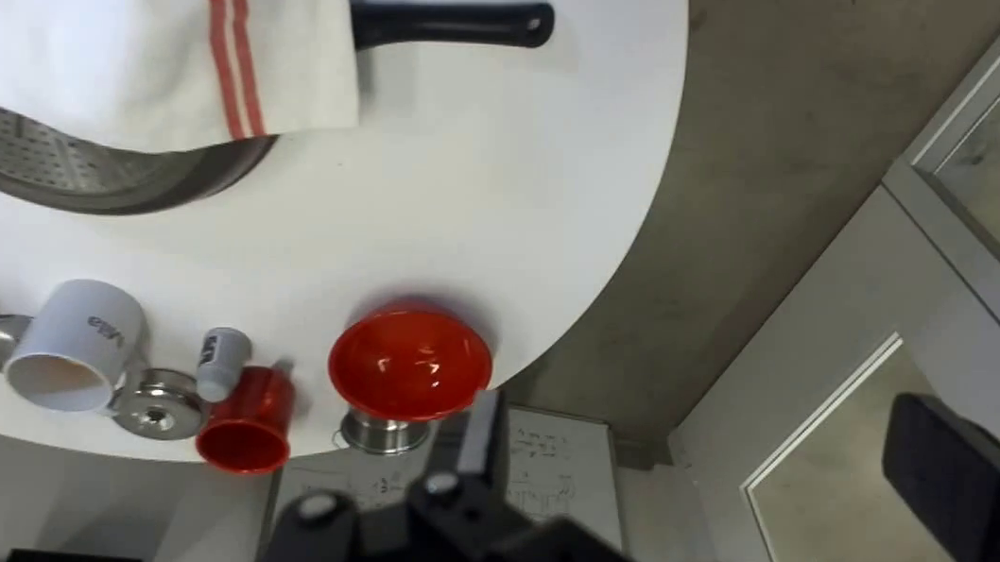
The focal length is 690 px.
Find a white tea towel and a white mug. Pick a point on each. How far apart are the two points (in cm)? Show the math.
White tea towel: pixel (153, 74), depth ≈ 41.7 cm
White mug: pixel (74, 357), depth ≈ 58.1 cm
Difference in the image plane ≈ 24.0 cm
Depth difference = 58.1 − 41.7 = 16.4 cm
Total distance = √(difference in the image plane² + depth difference²) = √(24.0² + 16.4²) = 29.1 cm
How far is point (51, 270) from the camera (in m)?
0.630
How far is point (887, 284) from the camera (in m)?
1.574
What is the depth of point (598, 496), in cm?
204.7
